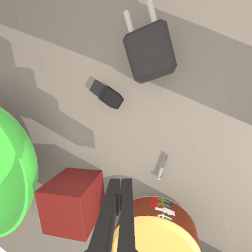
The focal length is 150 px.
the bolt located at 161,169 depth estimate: 143 mm
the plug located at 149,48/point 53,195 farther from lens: point 53,195
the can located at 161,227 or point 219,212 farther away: point 219,212
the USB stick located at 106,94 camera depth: 136 mm
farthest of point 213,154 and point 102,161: point 102,161
